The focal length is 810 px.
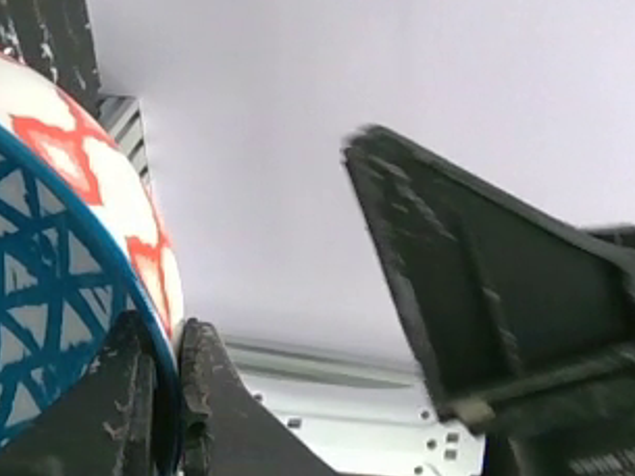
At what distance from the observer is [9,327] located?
0.165 m

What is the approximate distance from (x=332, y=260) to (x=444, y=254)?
562 millimetres

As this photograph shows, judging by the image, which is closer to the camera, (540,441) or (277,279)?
(540,441)

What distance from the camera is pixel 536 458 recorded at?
245 mm

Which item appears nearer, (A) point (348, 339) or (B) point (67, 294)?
(B) point (67, 294)

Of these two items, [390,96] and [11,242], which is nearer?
[11,242]

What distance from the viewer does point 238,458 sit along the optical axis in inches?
3.12

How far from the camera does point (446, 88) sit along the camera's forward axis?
0.669 metres

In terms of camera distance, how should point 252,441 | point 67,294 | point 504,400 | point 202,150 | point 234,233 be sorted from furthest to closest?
1. point 234,233
2. point 202,150
3. point 504,400
4. point 67,294
5. point 252,441

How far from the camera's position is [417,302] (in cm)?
23.8

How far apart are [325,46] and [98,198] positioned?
0.569m

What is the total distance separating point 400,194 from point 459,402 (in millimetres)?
60

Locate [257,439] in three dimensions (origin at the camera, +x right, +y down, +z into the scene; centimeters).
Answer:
(-0.7, 2.2, 8.8)

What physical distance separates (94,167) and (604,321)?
161 mm

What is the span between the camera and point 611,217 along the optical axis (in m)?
0.719

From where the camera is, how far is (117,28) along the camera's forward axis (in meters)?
0.682

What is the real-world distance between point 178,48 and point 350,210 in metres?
0.216

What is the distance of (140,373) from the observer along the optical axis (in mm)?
109

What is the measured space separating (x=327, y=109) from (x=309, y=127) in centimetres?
2.6

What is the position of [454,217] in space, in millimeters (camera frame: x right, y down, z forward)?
(38, -6, 237)

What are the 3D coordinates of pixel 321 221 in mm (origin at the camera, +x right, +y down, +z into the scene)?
(2, -16, 772)

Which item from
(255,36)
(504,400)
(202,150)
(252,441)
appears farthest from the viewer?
(202,150)

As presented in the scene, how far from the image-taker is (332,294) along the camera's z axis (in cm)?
82.3
